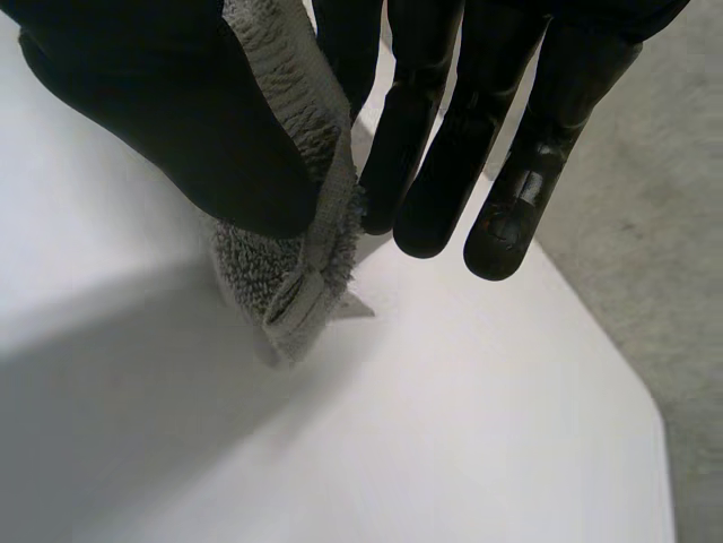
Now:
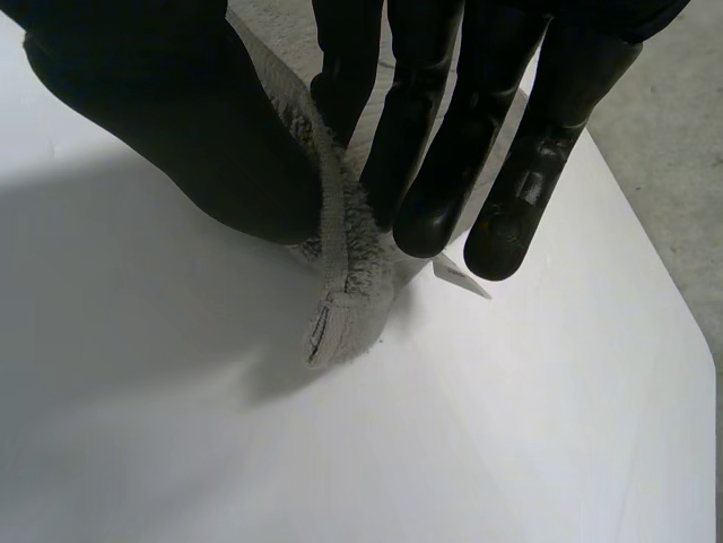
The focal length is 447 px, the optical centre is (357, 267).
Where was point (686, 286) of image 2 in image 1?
[622, 343]
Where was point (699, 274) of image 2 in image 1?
[632, 330]
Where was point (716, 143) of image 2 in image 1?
[621, 210]
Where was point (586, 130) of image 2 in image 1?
hidden
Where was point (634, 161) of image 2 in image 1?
[554, 230]
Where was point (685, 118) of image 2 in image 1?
[590, 190]
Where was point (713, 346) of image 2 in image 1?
[657, 399]
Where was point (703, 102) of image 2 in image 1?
[602, 176]
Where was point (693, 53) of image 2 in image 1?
[585, 135]
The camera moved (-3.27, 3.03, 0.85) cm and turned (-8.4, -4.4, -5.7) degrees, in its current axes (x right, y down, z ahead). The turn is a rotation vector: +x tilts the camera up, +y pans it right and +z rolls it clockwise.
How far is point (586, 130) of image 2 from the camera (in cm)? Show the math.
Same point in image 1: hidden, so can't triangulate
Depth by eye ≈ 61.0 cm
